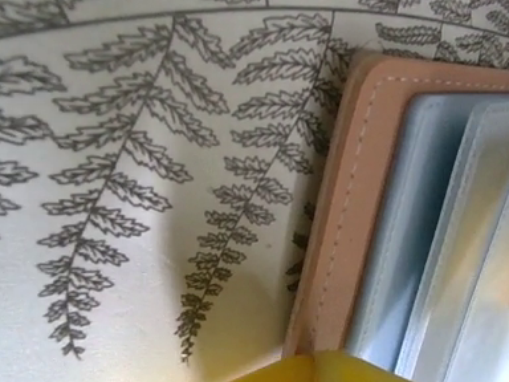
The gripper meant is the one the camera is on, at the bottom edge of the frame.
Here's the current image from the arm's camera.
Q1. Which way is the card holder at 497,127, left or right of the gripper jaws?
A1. right

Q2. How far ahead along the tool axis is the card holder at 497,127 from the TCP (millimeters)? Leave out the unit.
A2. 30

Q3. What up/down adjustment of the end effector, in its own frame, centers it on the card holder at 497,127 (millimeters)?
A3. up by 38

